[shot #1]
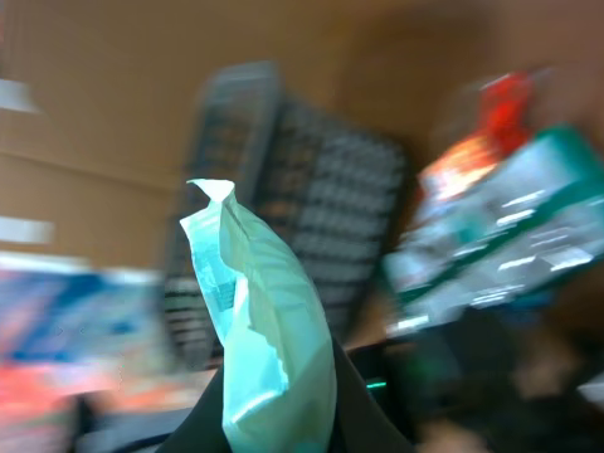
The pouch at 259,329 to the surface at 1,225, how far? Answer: The vector from the pouch at 259,329 to the surface at 1,225 has a length of 90.8 cm.
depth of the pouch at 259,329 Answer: The distance from the camera to the pouch at 259,329 is 7.2 cm.
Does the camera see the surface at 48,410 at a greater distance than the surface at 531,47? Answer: yes
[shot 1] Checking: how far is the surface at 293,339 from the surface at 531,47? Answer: The surface at 293,339 and the surface at 531,47 are 56.9 cm apart.
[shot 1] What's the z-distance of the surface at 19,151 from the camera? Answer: The camera is separated from the surface at 19,151 by 73.1 cm.
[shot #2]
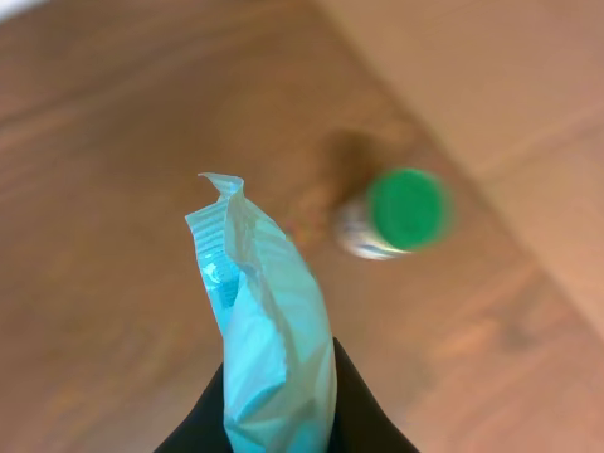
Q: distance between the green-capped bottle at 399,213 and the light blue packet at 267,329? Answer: The distance of the green-capped bottle at 399,213 from the light blue packet at 267,329 is about 27.8 cm.
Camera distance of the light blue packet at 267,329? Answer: The camera sees the light blue packet at 267,329 at a depth of 7.4 cm.
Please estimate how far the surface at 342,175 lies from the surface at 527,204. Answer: The actual distance between the surface at 342,175 and the surface at 527,204 is close to 21.9 cm.
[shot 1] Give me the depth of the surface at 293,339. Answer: The range from the camera to the surface at 293,339 is 7.3 cm.
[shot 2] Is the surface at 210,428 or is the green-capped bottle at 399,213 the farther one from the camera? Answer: Comparing how far the surface at 210,428 and the green-capped bottle at 399,213 are from the camera, the farther is the green-capped bottle at 399,213.
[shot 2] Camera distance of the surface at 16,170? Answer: The surface at 16,170 has a depth from the camera of 34.5 cm.
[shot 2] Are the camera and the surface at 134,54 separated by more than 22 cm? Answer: yes
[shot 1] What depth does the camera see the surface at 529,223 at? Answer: The photo places the surface at 529,223 at a depth of 44.5 cm.
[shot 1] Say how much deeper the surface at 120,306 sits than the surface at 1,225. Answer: Along the viewing axis, the surface at 120,306 lies beyond the surface at 1,225 by 16.7 cm.
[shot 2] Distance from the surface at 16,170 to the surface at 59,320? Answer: The surface at 16,170 lies at a distance from the surface at 59,320 of about 13.8 cm.
